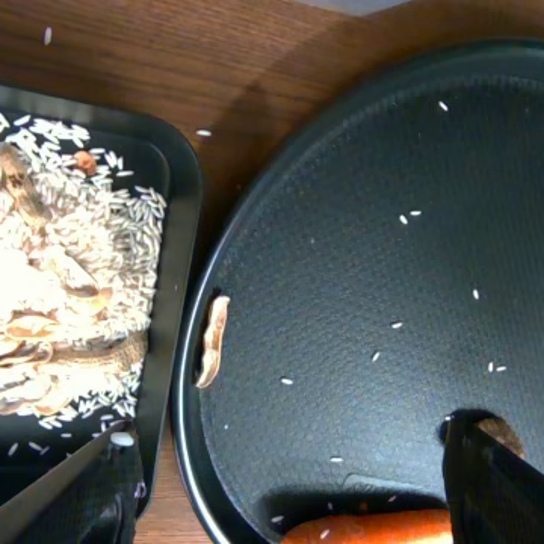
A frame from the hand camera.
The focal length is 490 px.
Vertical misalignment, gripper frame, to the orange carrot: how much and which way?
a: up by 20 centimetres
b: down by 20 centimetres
b
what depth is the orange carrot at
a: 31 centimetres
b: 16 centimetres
a
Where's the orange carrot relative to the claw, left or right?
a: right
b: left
a
